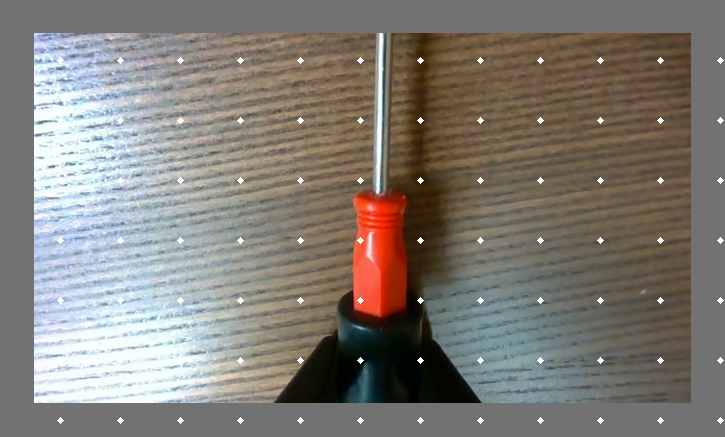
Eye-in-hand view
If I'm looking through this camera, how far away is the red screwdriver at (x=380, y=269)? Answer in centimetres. 8
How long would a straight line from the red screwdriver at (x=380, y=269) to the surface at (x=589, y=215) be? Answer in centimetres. 5
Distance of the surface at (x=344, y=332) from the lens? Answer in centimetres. 8
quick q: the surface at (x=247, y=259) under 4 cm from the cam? No.
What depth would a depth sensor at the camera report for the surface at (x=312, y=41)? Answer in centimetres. 7
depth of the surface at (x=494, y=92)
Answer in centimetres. 8
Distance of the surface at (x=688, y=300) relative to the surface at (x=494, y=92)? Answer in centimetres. 7
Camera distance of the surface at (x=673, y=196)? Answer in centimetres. 8
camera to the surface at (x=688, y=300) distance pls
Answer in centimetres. 9
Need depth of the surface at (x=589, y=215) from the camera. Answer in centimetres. 8
